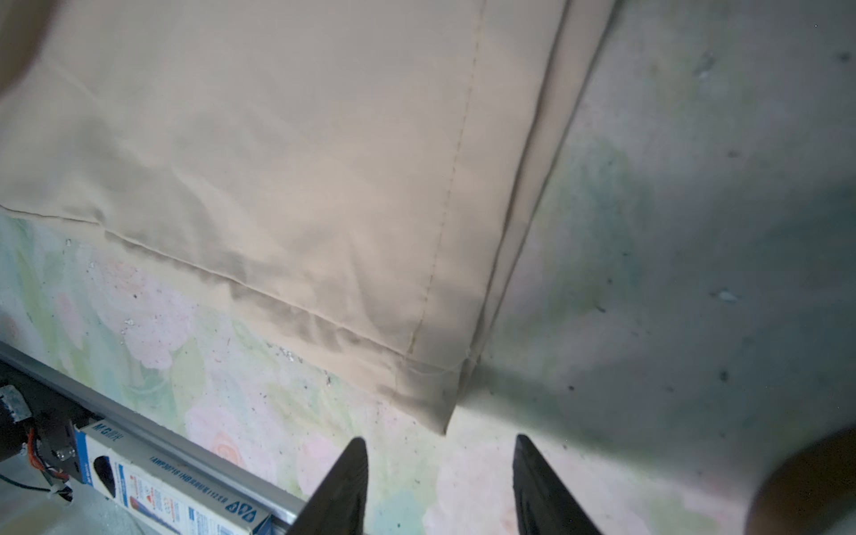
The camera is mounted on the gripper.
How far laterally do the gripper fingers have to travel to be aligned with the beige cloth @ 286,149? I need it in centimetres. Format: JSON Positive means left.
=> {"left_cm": 5.8}
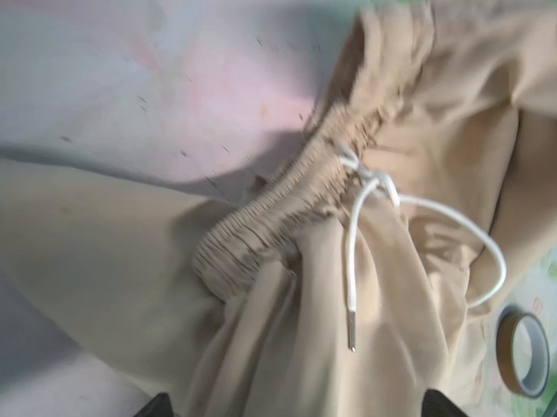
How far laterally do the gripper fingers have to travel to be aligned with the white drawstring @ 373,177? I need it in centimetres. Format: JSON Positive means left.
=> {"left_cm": -5.8}
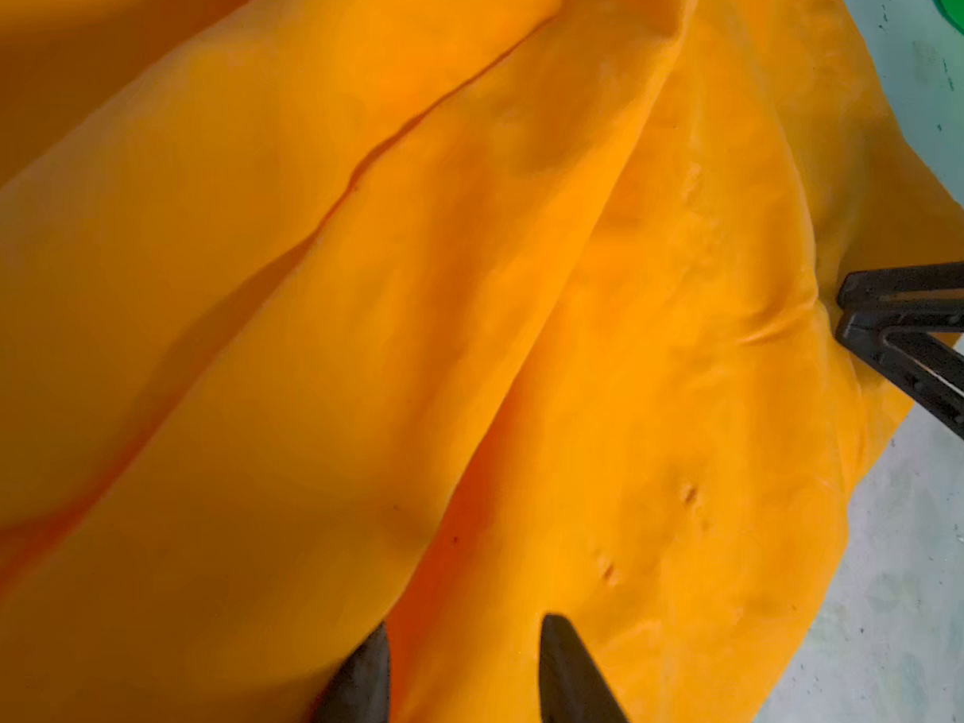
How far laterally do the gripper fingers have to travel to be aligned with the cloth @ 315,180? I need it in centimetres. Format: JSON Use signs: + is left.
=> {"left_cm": 2.7}
